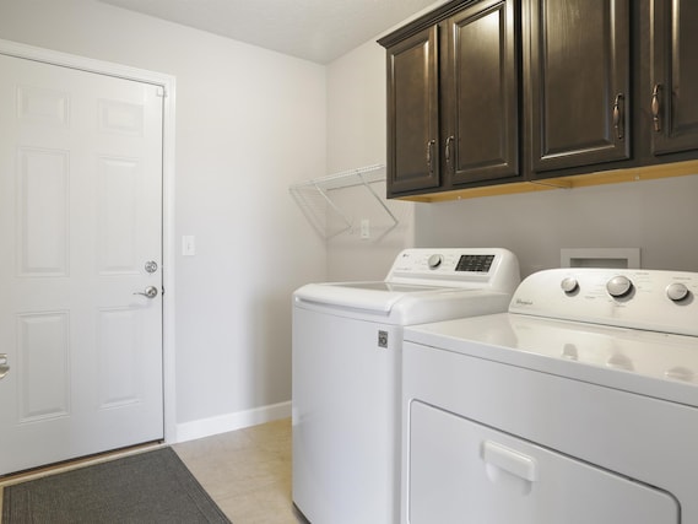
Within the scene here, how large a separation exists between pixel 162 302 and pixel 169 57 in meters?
1.41

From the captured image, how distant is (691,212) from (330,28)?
6.80ft

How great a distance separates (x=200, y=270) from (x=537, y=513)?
2202 mm

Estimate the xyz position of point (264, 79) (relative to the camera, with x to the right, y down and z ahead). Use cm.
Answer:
(-55, -120, 292)

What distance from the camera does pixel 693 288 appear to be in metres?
1.24

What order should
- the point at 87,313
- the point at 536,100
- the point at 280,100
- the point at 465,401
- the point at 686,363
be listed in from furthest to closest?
the point at 280,100 → the point at 87,313 → the point at 536,100 → the point at 465,401 → the point at 686,363

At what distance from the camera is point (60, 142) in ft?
7.40

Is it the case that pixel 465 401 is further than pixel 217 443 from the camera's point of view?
No

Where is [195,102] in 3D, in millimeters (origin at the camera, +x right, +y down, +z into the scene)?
(-914, -950, 2655)

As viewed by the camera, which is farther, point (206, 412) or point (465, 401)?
point (206, 412)

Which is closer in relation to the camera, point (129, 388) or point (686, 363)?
point (686, 363)

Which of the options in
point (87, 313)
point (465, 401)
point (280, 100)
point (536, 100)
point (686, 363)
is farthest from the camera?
point (280, 100)

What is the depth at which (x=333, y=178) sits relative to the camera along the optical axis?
8.80ft

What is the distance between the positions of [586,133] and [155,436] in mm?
2591

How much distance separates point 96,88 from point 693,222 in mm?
2723

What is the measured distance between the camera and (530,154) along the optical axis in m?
1.58

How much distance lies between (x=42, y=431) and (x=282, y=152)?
208 centimetres

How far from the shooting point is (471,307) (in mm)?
1589

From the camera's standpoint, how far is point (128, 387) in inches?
97.1

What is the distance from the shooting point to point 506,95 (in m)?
1.63

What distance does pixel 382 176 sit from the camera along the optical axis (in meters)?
2.63

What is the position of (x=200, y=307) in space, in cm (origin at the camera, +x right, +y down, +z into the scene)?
(-90, 27, 269)

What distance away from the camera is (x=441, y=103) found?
6.23 ft
